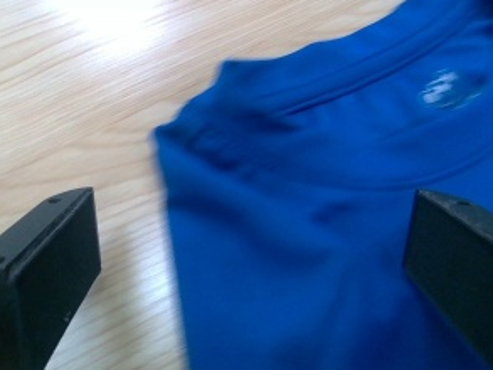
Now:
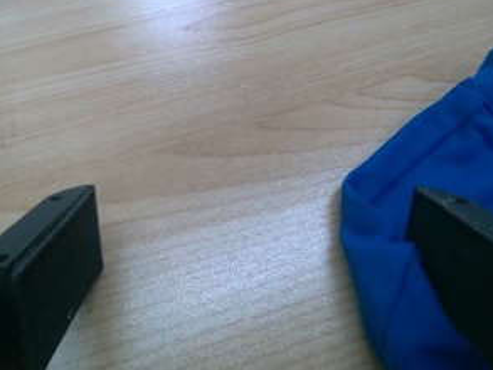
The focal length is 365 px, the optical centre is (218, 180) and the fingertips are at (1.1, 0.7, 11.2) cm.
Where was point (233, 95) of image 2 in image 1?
out of view
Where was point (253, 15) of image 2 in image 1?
[9, 57]
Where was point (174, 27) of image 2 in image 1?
out of view
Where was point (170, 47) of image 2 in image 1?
out of view
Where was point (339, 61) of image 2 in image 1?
[92, 96]
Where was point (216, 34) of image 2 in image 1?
out of view
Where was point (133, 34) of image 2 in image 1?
out of view
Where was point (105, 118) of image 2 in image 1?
out of view
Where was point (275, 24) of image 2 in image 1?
[31, 63]
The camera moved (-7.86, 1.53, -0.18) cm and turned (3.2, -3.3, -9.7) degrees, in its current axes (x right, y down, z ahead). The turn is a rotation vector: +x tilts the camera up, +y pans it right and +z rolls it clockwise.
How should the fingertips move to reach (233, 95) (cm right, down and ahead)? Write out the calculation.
In image 1: out of view, so can't triangulate
Estimated depth ≈ 12.9 cm
Right of the camera = (x − centre x) × depth ÷ focal length = (233 − 218) × 12.9 ÷ 365 = 0.5 cm
Down from the camera = (y − centre y) × depth ÷ focal length = (95 − 180) × 12.9 ÷ 365 = -3.0 cm
Offset = (right, down, depth) − fingertips = (0.5, -3.0, 12.9) − (1.1, 0.7, 11.2) = (-0.6, -3.7, 1.7) cm
Is that point where the fingertips would close? no
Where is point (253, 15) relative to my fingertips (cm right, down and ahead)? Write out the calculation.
In image 1: (9, 57)
Lens distortion: small
With the camera's turn undone = (9, 57) rotated by (-3.2, 3.3, 9.7) degrees = (60, 52)
Shift in x = 60 − 253 = -193 px
Pixels from centre = 60 − 218 = -158 px
Depth = (focal length × move right − pixels from centre × move ahead) ÷ shift = (365 × (-7.86) − (-158) × (-0.18)) ÷ (-193) = (-2868.9 − 28.44) ÷ (-193) = -2897.34 ÷ (-193) = 15.0 cm
Right of the camera = (x − centre x) × depth ÷ focal length = (253 − 218) × 15.0 ÷ 365 = 1.4 cm
Down from the camera = (y − centre y) × depth ÷ focal length = (15 − 180) × 15.0 ÷ 365 = -6.8 cm
Offset = (right, down, depth) − fingertips = (1.4, -6.8, 15.0) − (1.1, 0.7, 11.2) = (0.3, -7.5, 3.8) cm
Is that point where the fingertips would close? no
